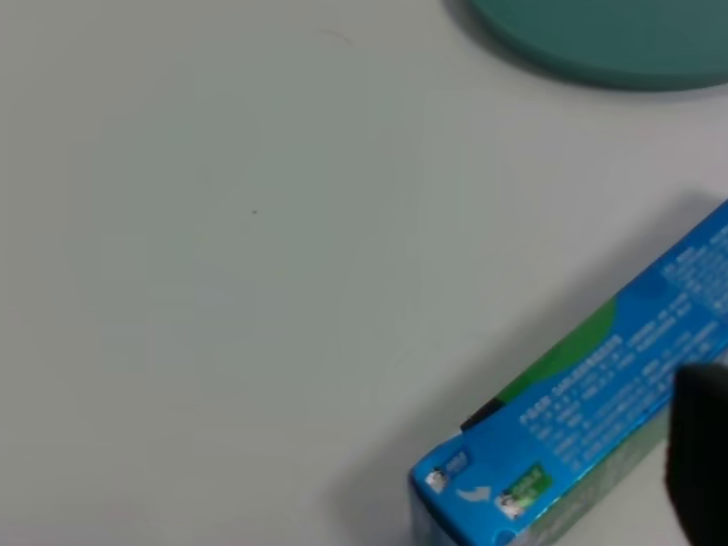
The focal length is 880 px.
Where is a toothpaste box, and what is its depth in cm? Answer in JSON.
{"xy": [543, 449], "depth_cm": 32.2}
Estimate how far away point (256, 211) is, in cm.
47.7
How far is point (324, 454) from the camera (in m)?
0.385
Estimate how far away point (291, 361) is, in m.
0.416
